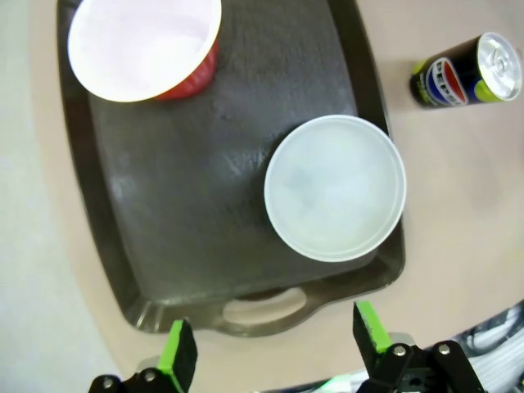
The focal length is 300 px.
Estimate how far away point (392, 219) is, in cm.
22.8
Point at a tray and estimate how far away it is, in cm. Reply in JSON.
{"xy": [189, 205], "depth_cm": 26.4}
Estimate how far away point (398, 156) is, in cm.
20.9
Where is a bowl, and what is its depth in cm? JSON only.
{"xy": [335, 187], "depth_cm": 24.5}
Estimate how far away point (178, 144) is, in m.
0.253
